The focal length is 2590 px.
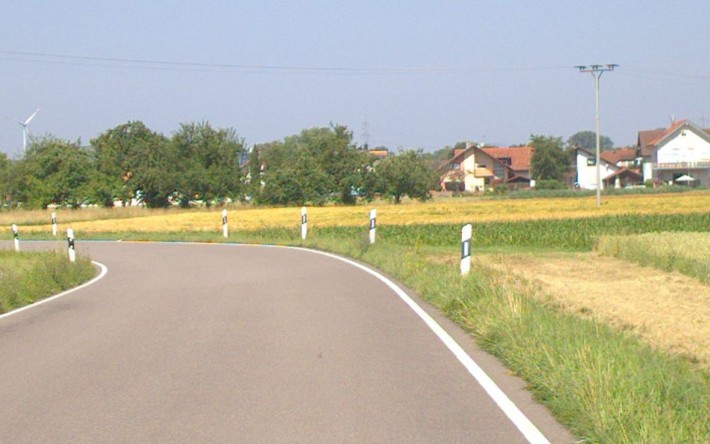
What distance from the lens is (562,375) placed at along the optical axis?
19.0 m

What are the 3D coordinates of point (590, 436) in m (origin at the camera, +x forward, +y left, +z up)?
(15.88, -1.44, -1.30)

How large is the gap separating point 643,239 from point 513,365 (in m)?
48.8

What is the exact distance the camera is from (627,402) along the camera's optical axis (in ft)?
51.1

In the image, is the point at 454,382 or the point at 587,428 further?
the point at 454,382

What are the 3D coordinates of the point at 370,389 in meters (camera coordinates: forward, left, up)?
(19.66, -0.12, -1.26)

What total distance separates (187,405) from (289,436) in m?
2.48

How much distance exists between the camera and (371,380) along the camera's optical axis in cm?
2048

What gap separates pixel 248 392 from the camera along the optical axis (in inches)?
760

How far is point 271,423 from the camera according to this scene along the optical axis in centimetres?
1685

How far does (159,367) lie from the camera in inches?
871

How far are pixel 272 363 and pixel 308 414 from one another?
5.11 meters

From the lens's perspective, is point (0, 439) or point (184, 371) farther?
point (184, 371)

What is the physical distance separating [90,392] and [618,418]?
18.0 feet

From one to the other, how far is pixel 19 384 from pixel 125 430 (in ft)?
14.6

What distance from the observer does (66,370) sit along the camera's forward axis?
74.3 ft

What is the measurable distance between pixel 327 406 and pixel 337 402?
300 millimetres

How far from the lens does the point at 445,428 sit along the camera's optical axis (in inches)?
650

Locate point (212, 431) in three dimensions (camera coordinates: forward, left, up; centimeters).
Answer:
(1641, 90, -132)

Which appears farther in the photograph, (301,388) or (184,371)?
(184,371)

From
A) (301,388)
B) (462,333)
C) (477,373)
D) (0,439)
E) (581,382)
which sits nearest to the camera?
(0,439)

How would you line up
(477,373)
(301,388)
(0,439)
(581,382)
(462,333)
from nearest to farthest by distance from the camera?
(0,439) < (581,382) < (301,388) < (477,373) < (462,333)

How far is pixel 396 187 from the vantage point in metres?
60.2
